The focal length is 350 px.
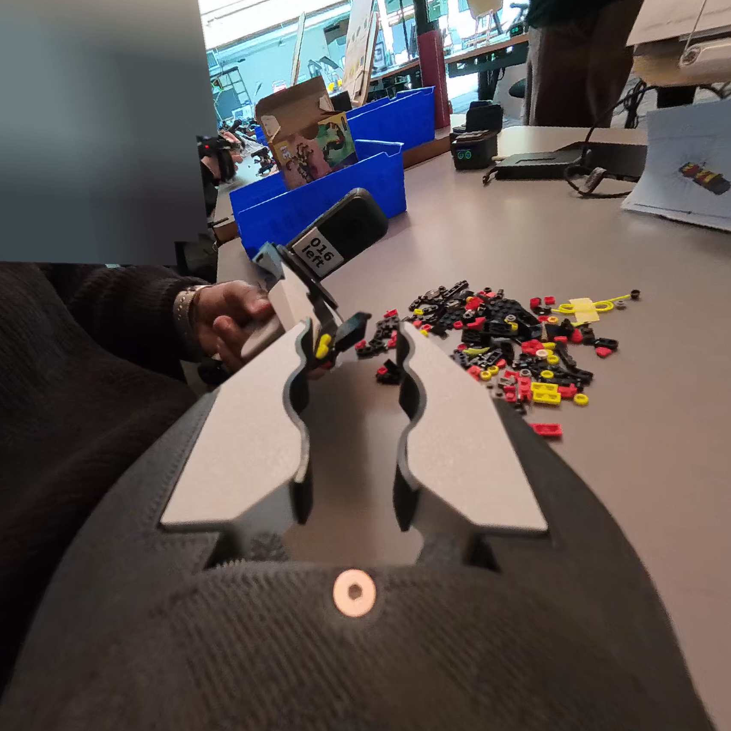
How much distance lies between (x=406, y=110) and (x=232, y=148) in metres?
0.857

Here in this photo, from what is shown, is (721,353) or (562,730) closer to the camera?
(562,730)

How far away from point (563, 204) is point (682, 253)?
176 mm

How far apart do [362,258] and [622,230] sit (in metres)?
0.312

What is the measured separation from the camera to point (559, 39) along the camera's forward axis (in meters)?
1.038

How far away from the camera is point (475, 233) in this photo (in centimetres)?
46.8

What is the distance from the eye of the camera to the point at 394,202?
57.7 cm

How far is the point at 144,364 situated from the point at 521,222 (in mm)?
481

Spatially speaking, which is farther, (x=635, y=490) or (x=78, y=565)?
(x=635, y=490)

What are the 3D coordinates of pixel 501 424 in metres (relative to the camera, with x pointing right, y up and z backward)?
(0.033, -0.014, -0.086)

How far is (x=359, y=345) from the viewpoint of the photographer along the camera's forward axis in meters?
0.345

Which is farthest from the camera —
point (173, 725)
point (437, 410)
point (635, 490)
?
point (635, 490)

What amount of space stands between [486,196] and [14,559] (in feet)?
2.095

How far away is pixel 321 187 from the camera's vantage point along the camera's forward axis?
513 millimetres

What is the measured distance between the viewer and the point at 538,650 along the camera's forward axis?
47 millimetres

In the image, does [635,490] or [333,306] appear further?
[333,306]

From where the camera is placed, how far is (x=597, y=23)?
38.67 inches

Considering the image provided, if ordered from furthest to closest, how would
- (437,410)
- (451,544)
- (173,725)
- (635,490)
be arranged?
1. (635,490)
2. (437,410)
3. (451,544)
4. (173,725)

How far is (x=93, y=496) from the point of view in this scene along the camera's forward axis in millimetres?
194

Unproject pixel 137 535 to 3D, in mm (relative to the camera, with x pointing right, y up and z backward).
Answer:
(-40, -29, -61)

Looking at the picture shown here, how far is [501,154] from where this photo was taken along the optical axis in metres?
0.687

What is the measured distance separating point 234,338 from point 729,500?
11.85 inches

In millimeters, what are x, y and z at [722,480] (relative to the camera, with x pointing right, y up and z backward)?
(183, -58, -185)
